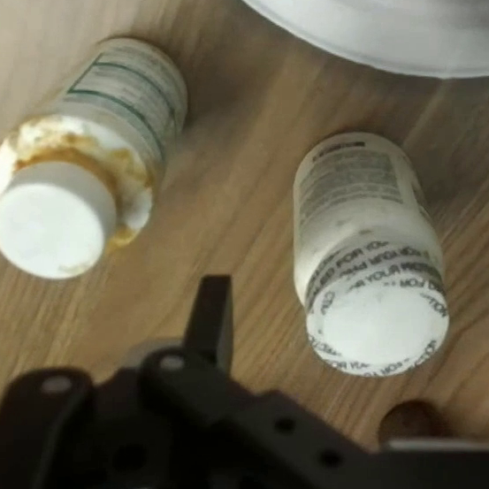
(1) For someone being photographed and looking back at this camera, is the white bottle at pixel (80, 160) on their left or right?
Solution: right
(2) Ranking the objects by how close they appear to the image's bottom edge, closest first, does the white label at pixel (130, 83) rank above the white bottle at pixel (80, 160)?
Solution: no
